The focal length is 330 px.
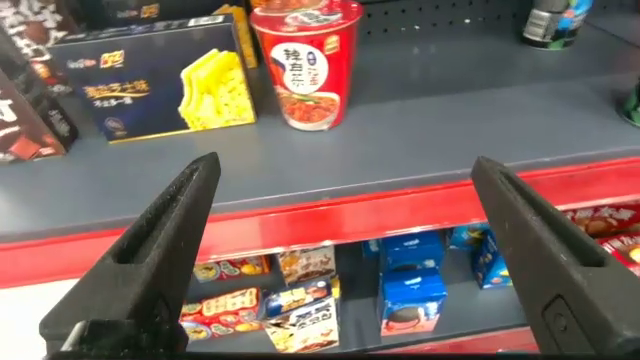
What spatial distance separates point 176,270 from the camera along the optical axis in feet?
0.296

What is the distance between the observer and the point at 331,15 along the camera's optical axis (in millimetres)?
278

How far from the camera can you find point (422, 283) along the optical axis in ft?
1.661

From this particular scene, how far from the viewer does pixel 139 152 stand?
334mm

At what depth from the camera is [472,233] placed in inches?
25.80

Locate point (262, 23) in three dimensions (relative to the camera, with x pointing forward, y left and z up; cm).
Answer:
(27.8, 4.6, 13.7)

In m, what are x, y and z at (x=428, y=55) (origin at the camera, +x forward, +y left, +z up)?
(0.433, -0.147, 0.171)

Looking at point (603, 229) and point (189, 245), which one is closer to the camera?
point (189, 245)

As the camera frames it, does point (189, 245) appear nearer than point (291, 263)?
Yes

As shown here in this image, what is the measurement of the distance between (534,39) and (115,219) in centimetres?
52.8

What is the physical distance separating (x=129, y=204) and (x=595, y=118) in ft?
1.438

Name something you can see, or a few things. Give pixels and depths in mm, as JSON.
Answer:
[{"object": "shelf", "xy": [420, 149], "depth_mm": 290}, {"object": "noodle cup", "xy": [305, 60], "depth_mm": 277}]

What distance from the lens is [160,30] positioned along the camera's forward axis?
0.284m

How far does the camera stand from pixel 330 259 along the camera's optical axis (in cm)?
62.5

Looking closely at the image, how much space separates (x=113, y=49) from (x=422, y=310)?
52.7 centimetres

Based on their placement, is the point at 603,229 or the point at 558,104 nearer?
the point at 558,104

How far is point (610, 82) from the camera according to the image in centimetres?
36.1

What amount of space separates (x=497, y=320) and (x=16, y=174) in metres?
0.721
